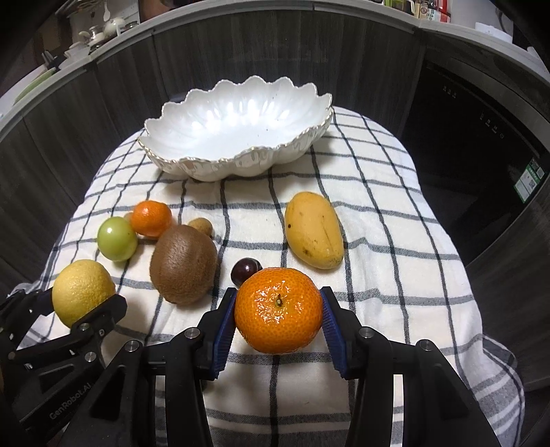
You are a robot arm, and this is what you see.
which nearer the mango at (312,228) vs the bowl at (251,126) - The mango
gripper opening for the mango at (312,228) - 47 mm
range to the green fruit at (117,239) - 167 mm
